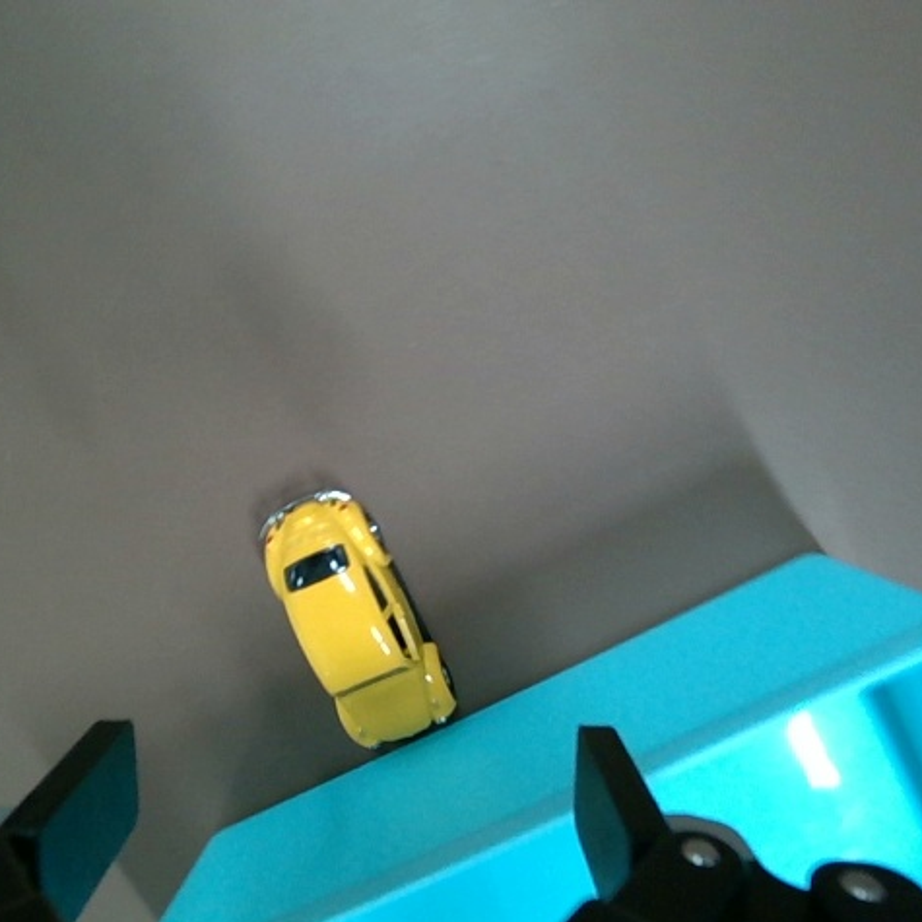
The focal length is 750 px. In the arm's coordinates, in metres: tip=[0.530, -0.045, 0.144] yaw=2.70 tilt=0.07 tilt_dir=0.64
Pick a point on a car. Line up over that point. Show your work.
Car: at (352, 629)
Where the gripper would land: (394, 549)
Offset right in the image: about -0.016 m
Offset up in the image: about -0.022 m
Image right, in the arm's axes = (cos(yaw), sin(yaw)) = (cos(2.70), sin(2.70)) = (-0.904, 0.427)
Image up, in the arm's axes = (-sin(yaw), cos(yaw)) = (-0.427, -0.904)
Move = offset right * image right + offset up * image up = -0.016 * (-0.904, 0.427) + (-0.022) * (-0.427, -0.904) = (0.024, 0.013) m
New position = tip + move = (0.530, -0.045) + (0.024, 0.013) = (0.554, -0.032) m
Distance to move = sqrt(0.024^2 + 0.013^2) = 0.027 m
Lined up already (within 0.02 m)? 0.027 >= 0.02, so no
